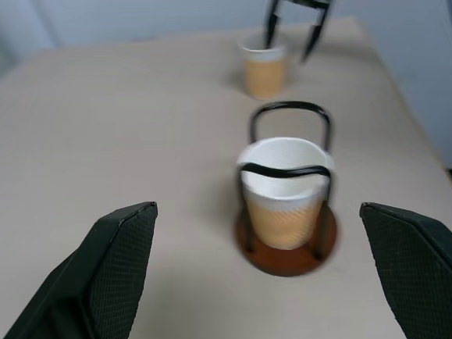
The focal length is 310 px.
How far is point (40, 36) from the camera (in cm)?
83.2
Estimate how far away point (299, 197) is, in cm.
22.5
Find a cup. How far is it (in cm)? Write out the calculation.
Position in the image: (265, 66)
Edge pixels: (245, 69), (286, 61)
Size in the image = √((286 − 245)² + (69 − 61)²) = 42 px
Real size ≈ 5.8 cm
Distance from the camera = focal length × real size / size in the image = 310 × 5.8 / 42 = 42.8 cm
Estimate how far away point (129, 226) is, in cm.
7.8
